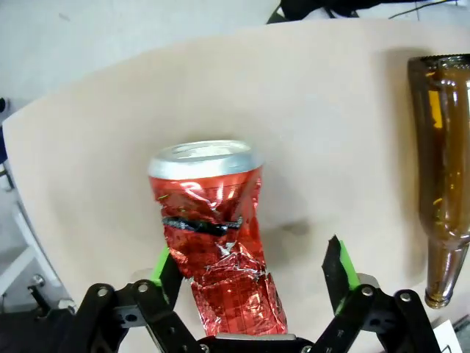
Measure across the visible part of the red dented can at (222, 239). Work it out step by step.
True size ≈ 4.2 cm
Endpoints: (169, 248), (258, 234)
Size in the image = √((258 - 169)² + (248 - 234)²) = 90 px
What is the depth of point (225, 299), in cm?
12.1
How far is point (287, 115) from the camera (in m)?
0.140
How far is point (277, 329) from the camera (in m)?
0.130
